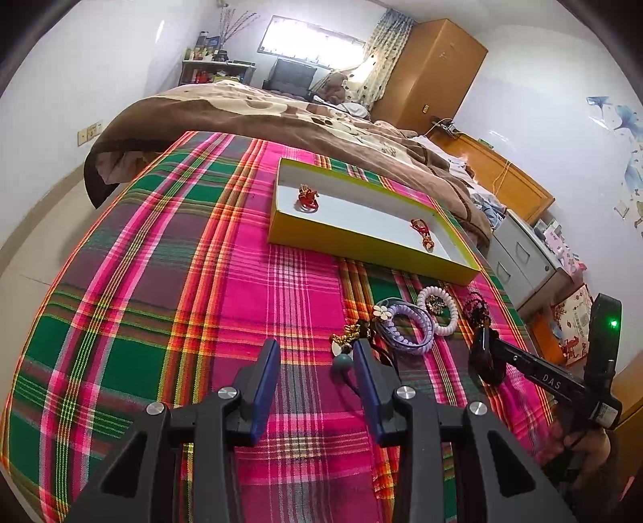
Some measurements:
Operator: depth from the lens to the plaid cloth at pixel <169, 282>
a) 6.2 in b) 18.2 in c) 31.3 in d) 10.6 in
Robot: a
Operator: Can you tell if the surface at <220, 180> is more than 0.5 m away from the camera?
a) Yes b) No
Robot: b
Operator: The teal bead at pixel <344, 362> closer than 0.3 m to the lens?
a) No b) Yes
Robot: b
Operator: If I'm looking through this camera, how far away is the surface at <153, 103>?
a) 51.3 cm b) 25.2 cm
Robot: a
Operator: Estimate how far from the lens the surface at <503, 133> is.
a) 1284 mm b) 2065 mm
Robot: a
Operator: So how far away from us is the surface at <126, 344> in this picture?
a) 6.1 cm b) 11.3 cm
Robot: b
